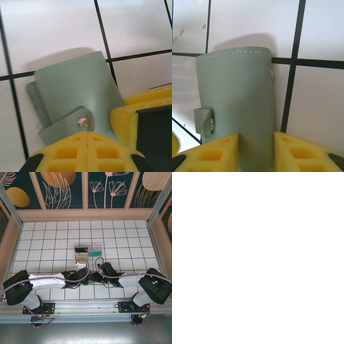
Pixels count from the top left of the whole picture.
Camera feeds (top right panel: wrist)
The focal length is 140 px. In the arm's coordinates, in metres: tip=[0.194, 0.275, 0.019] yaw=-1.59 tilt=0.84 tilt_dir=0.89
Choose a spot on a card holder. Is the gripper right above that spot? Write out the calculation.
Card holder: at (235, 104)
Spot straight below the gripper: (256, 139)
Error right in the picture ≈ -0.006 m
Error up in the picture ≈ 0.024 m
Picture right, in the arm's axes = (cos(yaw), sin(yaw)) = (cos(-1.59), sin(-1.59)) = (-0.019, -1.000)
Picture up, in the arm's axes = (-sin(yaw), cos(yaw)) = (1.000, -0.019)
Move = error right × picture right + error up × picture up = -0.006 × (-0.019, -1.000) + 0.024 × (1.000, -0.019) = (0.024, 0.006) m
New position = tip + move = (0.194, 0.275) + (0.024, 0.006) = (0.218, 0.281) m
Length of the move = √(0.024² + 0.006²) = 0.025 m
Lined up (within 0.02 m)? 0.025 ≥ 0.02, so no
